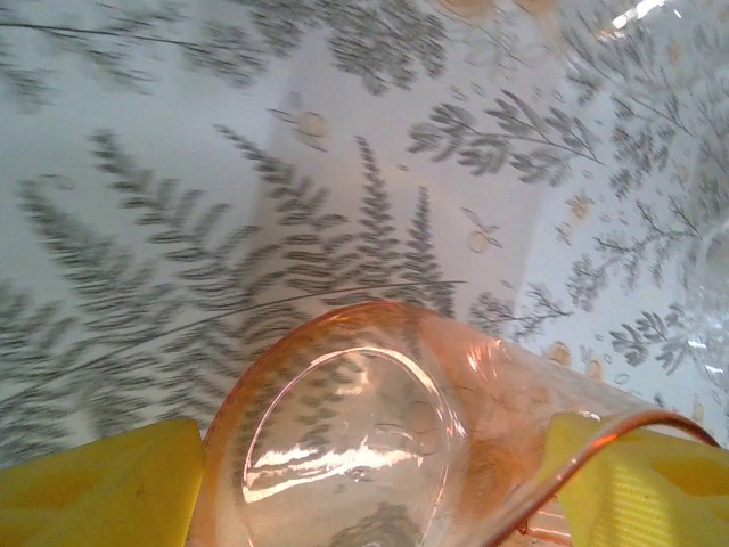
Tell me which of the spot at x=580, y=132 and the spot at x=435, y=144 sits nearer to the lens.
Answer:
spot at x=435, y=144
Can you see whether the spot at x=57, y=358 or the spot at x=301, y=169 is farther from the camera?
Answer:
spot at x=301, y=169
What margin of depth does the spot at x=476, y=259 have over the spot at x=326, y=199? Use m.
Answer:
0.030
